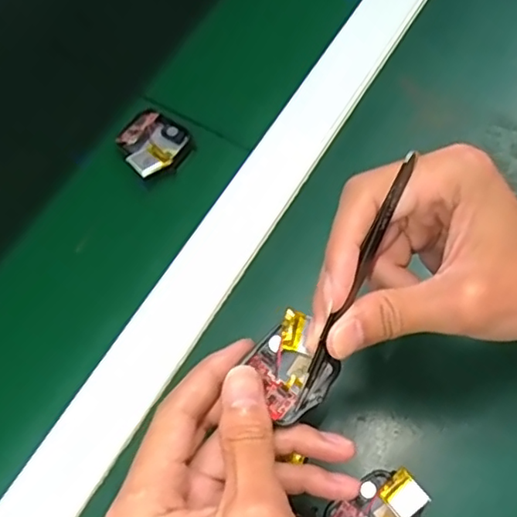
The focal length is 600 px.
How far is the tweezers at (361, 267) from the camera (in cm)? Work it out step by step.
Opposite edges: (414, 151), (299, 403)
Real span across the line of sight ~ 11.5 cm
Span in pixels = sqrt((414 - 299)**2 + (403 - 151)**2) = 277 px
Depth = focal length * real span / span in pixels = 600 * 11.5 / 277 = 24.9 cm
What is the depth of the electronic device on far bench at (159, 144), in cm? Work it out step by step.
Opposite edges: (132, 170), (179, 123)
Real span across the line of sight ~ 4.4 cm
Span in pixels = sqrt((179 - 132)**2 + (170 - 123)**2) = 66 px
Depth = focal length * real span / span in pixels = 600 * 4.4 / 66 = 40.0 cm
